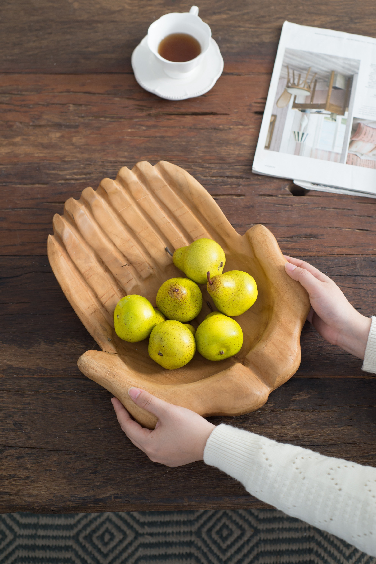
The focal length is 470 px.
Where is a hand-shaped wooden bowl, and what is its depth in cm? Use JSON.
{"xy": [140, 265], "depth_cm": 67.2}
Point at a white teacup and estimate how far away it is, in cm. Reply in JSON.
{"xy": [180, 27], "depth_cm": 76.1}
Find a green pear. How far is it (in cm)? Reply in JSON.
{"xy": [200, 259], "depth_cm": 62.3}
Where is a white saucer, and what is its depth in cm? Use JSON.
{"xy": [176, 86], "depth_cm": 78.3}
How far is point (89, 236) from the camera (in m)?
0.675
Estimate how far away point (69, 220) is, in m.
0.688
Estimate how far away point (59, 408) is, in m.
0.653
